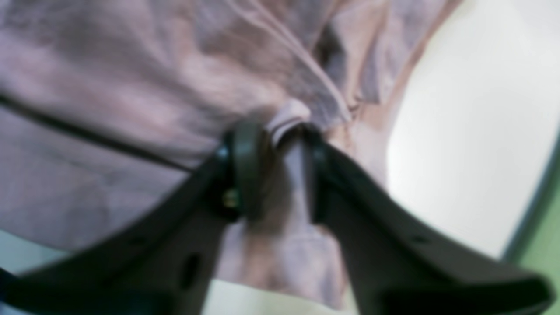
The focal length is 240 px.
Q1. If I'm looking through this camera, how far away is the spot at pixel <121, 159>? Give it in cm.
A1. about 11.1 centimetres

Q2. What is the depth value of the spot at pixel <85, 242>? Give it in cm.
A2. about 11.4 centimetres

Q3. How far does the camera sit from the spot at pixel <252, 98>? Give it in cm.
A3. about 10.9 centimetres

